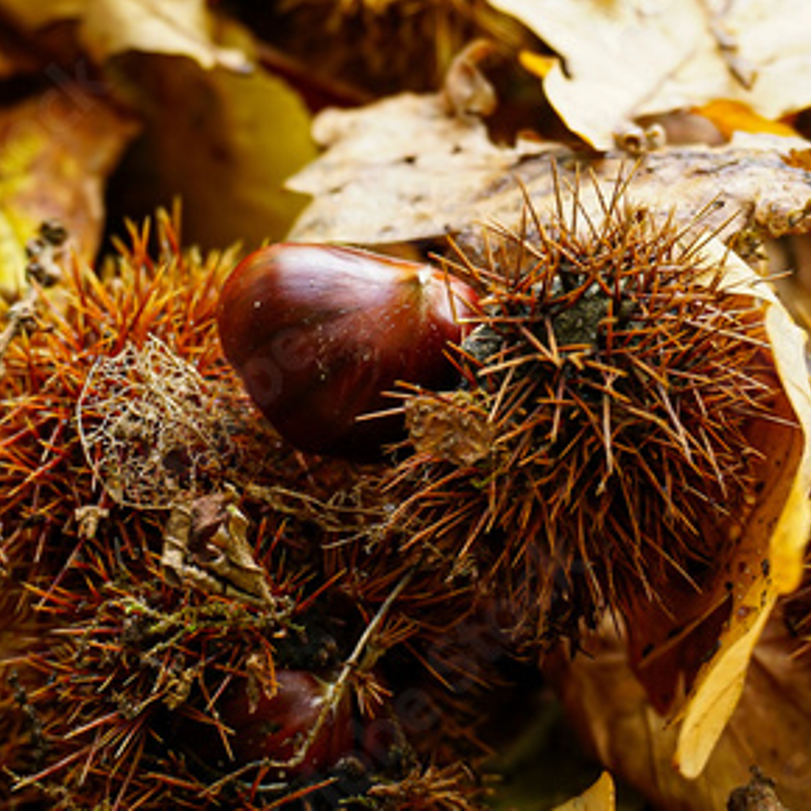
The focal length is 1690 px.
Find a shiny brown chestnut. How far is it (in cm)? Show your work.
Position in the image: (339, 339)
Edge pixels: (222, 342), (460, 339)
Apparent span = √((460 − 222)² + (342 − 339)²) = 238 px
Real span ≈ 2.6 cm
Distance from the camera = focal length × real span ÷ apparent span = 1690 × 2.6 ÷ 238 = 18.5 cm
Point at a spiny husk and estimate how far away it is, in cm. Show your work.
Position in the image: (174, 552)
Edge pixels: (12, 311), (325, 798)
Apparent span = √((325 − 12)² + (798 − 311)²) = 579 px
Real span ≈ 6.6 cm
Distance from the camera = focal length × real span ÷ apparent span = 1690 × 6.6 ÷ 579 = 19.3 cm
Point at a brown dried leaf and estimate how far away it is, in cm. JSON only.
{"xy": [490, 180], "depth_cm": 21.9}
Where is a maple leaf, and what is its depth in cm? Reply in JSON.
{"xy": [714, 26], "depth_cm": 23.9}
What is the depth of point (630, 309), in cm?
17.9
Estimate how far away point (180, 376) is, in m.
0.199
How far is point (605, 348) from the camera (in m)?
0.178
